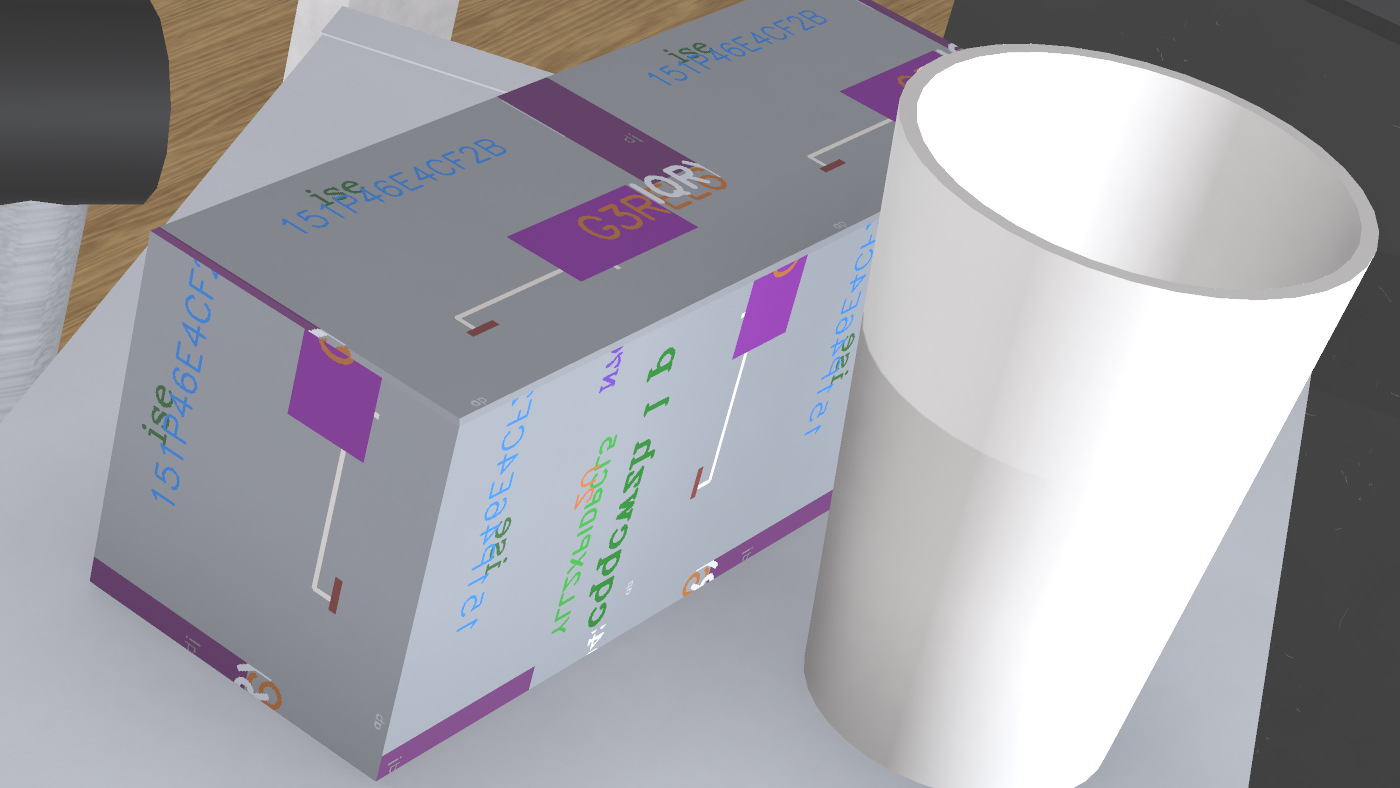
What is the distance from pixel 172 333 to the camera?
57.0 centimetres

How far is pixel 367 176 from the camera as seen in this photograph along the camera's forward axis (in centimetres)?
59.5

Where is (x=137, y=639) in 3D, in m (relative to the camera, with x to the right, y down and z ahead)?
(-0.097, 0.042, 0.593)

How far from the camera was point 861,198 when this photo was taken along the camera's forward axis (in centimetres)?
63.1

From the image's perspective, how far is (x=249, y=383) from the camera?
0.563 metres

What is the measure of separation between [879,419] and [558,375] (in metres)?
0.061

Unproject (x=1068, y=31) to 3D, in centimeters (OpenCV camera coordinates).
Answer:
(17.4, -17.1, 162.7)

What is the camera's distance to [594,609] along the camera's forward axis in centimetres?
61.1

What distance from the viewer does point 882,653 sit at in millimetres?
601

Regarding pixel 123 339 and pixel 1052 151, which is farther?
pixel 123 339

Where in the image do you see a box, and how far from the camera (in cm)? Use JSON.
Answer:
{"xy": [506, 373], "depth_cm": 55.2}

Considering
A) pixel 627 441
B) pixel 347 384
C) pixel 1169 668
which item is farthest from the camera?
pixel 1169 668

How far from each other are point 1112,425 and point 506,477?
9.8cm

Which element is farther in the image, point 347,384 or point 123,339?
point 123,339

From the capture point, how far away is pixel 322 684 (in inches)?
22.63

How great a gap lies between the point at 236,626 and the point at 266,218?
0.069m

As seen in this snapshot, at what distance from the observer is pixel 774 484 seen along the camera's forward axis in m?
0.649

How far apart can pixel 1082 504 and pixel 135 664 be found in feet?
0.534
